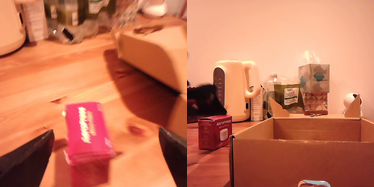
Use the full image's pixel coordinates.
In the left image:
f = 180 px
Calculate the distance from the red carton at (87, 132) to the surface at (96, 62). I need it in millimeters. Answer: 243
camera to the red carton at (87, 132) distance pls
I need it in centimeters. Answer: 15.9
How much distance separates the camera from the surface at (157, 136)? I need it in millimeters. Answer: 243
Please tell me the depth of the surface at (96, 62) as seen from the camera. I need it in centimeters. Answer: 37.9
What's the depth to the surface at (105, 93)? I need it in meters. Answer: 0.308
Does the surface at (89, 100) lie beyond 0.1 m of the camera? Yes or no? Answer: Yes.
